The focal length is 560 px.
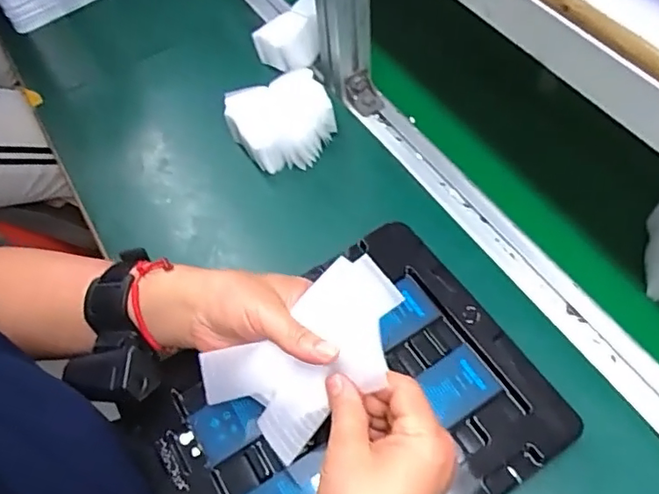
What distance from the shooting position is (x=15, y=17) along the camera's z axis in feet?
2.32

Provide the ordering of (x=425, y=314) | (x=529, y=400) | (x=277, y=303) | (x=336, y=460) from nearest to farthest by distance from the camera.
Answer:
(x=336, y=460)
(x=277, y=303)
(x=529, y=400)
(x=425, y=314)

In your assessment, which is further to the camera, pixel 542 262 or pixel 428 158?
pixel 428 158

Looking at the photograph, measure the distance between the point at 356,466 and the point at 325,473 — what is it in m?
0.02

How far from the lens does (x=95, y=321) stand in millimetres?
394

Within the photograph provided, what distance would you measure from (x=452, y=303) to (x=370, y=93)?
0.923 ft

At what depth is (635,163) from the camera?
0.56 m

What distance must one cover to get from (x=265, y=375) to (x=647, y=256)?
14.11 inches

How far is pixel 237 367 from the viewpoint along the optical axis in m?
0.37

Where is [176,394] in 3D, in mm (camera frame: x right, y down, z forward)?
(-117, 113, 427)

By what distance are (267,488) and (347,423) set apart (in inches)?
4.41

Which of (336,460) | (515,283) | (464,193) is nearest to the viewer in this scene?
(336,460)

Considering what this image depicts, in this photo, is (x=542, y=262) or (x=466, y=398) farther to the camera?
(x=542, y=262)

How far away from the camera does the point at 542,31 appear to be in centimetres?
36.9

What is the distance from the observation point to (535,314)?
48.4cm

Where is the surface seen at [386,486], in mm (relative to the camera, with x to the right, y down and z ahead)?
(29, 123, 287)

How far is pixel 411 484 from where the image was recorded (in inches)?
11.25

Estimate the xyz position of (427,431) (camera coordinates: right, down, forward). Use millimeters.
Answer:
(52, 98, 298)

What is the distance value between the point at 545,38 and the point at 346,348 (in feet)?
0.80

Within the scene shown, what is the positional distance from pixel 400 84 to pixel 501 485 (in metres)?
0.43

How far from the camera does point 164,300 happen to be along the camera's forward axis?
0.38m

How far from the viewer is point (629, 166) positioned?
21.95 inches

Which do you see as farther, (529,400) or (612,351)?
(612,351)
